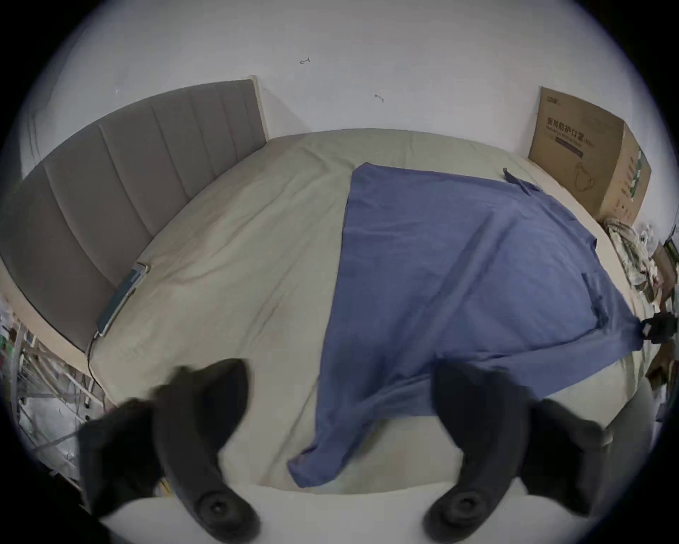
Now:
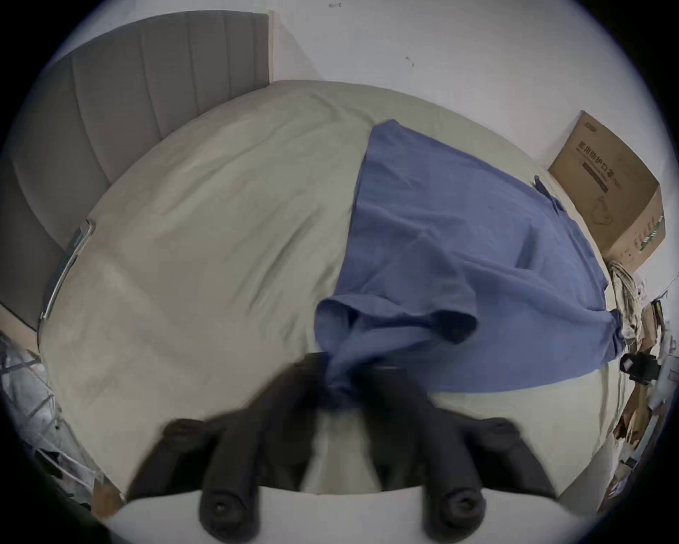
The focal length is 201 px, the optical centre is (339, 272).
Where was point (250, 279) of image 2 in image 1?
[285, 282]
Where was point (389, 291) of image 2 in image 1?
[370, 276]
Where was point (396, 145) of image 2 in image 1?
[372, 182]
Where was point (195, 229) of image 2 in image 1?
[243, 261]
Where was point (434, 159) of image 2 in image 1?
[402, 186]
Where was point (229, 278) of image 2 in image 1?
[272, 284]
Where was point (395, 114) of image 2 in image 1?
[371, 154]
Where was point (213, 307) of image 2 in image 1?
[264, 300]
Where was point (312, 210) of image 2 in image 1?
[317, 240]
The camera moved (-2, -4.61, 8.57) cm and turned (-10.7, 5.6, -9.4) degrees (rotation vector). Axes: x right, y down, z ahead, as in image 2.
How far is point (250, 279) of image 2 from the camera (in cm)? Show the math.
Same point in image 1: (285, 282)
Lens distortion: small
With the camera's turn undone = (285, 282) rotated by (10.7, -5.6, 9.4) degrees = (265, 233)
Shift in y = 233 - 279 = -46 px
Pixels from centre = 233 - 272 = -39 px
Depth = (focal length * move down - pixels from centre * move ahead) / shift = (201 * (-4.61) - (-39) * 8.57) / (-46) = (-926.61 - (-334.23)) / (-46) = -592.38 / (-46) = 12.9 cm
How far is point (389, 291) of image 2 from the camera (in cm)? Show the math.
Same point in image 1: (370, 276)
Lens distortion: small
With the camera's turn undone = (370, 276) rotated by (10.7, -5.6, 9.4) degrees = (352, 242)
Shift in y = 242 - 291 = -49 px
Pixels from centre = 242 - 272 = -30 px
Depth = (focal length * move down - pixels from centre * move ahead) / shift = (201 * (-4.61) - (-30) * 8.57) / (-49) = (-926.61 - (-257.1)) / (-49) = -669.51 / (-49) = 13.7 cm
